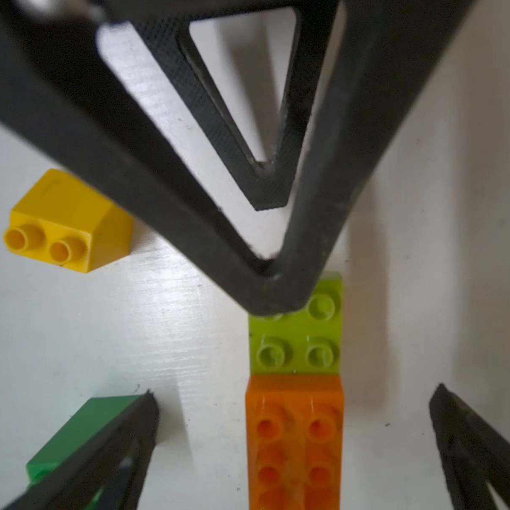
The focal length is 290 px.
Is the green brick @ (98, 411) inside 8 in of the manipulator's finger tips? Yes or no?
yes

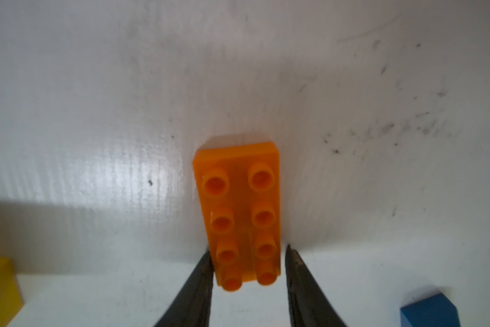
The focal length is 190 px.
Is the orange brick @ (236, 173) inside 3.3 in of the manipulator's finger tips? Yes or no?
yes

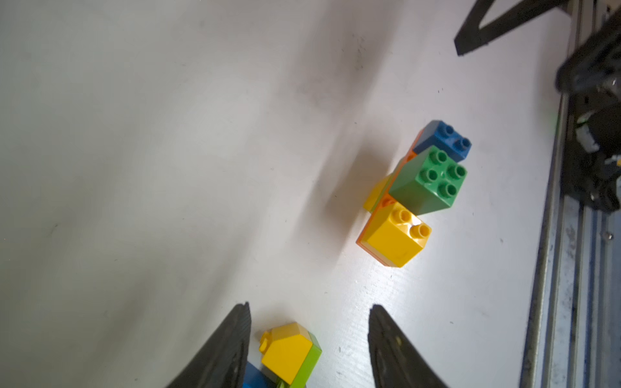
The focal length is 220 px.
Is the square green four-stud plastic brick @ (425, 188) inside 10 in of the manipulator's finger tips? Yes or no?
yes

